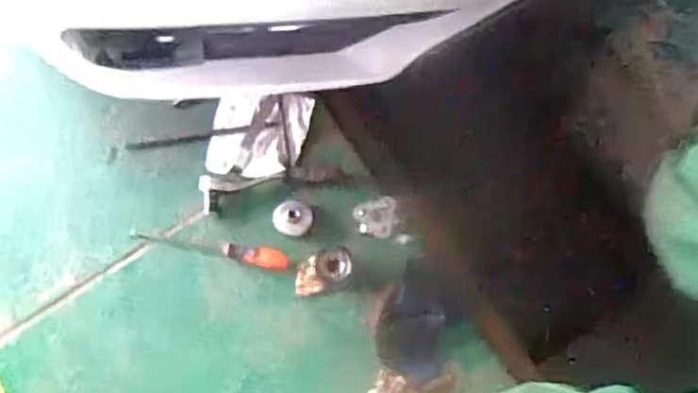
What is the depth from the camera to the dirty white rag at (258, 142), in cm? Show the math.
Edges: (210, 137), (307, 137)
Real span parallel to the image plane ~ 17.9 cm
Apparent span = 307 - 210 = 97 px
Focal length ~ 690 px
Distance from the camera = focal length * real span / apparent span = 690 * 17.9 / 97 = 127.3 cm
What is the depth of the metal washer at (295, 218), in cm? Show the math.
Edges: (272, 218), (314, 218)
Real span parallel to the image plane ~ 7.3 cm
Apparent span = 314 - 272 = 42 px
Distance from the camera = focal length * real span / apparent span = 690 * 7.3 / 42 = 119.9 cm
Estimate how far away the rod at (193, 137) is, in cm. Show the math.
Edges: (124, 148), (280, 124)
Real span parallel to the image plane ~ 28.8 cm
Apparent span = sqrt((280 - 124)**2 + (148 - 124)**2) = 158 px
Distance from the camera = focal length * real span / apparent span = 690 * 28.8 / 158 = 125.8 cm
